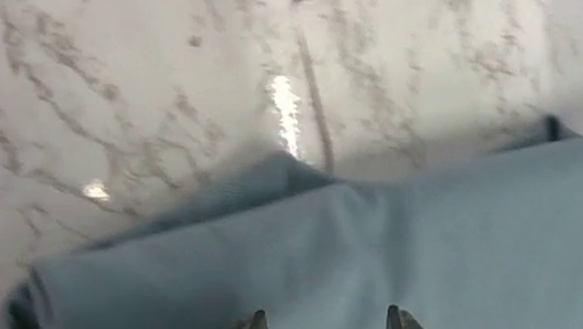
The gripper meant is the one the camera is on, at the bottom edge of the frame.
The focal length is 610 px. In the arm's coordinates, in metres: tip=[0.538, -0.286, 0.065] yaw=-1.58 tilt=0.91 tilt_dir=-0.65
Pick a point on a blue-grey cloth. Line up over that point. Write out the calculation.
Blue-grey cloth: at (509, 247)
Where the gripper would land: (277, 303)
Offset right in the image ~ 0.099 m
Offset up in the image ~ 0.004 m
Image right, in the arm's axes = (cos(yaw), sin(yaw)) = (cos(-1.58), sin(-1.58)) = (-0.009, -1.000)
Image up, in the arm's axes = (-sin(yaw), cos(yaw)) = (1.000, -0.009)
Move = offset right * image right + offset up * image up = 0.099 * (-0.009, -1.000) + 0.004 * (1.000, -0.009) = (0.003, -0.099) m
Goal = tip + move = (0.538, -0.286) + (0.003, -0.099) = (0.541, -0.385) m
Distance to move = sqrt(0.003**2 + (-0.099)**2) = 0.099 m
Lined up already (within 0.02 m)? 0.099 >= 0.02, so no
